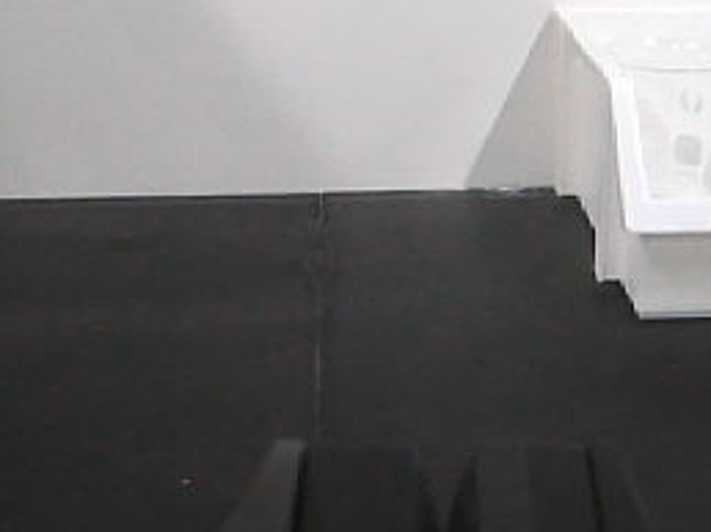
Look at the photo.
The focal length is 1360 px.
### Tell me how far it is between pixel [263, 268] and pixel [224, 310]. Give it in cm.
5.3 centimetres

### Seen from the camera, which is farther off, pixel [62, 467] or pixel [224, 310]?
pixel [224, 310]

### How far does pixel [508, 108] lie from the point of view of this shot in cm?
80.5 centimetres

